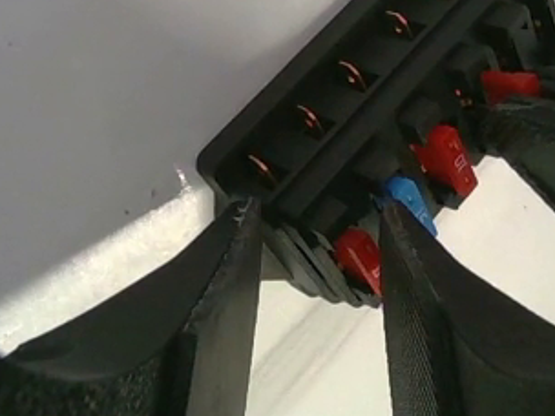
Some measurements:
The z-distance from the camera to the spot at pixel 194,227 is 16 centimetres.
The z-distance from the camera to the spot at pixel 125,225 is 15 centimetres.
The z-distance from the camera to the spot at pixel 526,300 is 27 centimetres.
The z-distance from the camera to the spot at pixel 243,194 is 15 centimetres.
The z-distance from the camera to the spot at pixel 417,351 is 9 centimetres.
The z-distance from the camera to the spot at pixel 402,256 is 11 centimetres.
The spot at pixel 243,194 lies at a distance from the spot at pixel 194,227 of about 2 centimetres.
